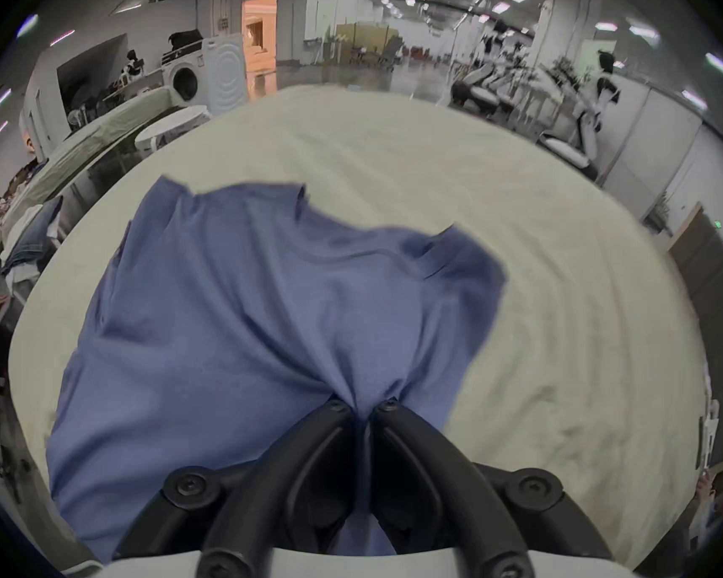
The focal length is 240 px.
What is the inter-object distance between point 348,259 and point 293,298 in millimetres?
50

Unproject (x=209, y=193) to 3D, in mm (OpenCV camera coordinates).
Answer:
(-166, -104, 214)

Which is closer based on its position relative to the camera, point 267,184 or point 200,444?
point 200,444

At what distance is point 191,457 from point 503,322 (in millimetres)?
245

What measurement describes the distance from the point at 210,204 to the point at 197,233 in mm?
42

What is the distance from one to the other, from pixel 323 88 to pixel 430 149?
0.591 meters

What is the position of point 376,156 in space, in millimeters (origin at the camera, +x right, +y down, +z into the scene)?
(22, -197, 321)

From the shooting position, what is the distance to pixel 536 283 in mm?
216

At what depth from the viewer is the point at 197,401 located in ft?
0.358

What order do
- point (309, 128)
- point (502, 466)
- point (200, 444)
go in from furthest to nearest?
point (309, 128)
point (502, 466)
point (200, 444)

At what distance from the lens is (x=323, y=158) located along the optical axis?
1.003ft

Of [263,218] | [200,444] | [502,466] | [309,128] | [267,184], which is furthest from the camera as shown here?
[309,128]

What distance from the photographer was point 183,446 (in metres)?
0.091

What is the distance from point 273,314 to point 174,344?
0.073 metres

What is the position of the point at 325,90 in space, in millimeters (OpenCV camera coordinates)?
(-122, -665, 615)

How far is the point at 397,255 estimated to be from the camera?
0.581ft

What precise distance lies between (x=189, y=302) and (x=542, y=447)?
0.933ft

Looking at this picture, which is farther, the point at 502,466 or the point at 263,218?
the point at 263,218

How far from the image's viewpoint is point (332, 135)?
36.2cm

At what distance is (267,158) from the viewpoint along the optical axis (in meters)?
0.302

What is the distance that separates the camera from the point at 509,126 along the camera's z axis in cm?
254.8

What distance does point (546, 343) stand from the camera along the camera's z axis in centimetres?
17.5

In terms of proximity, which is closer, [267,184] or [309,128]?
[267,184]
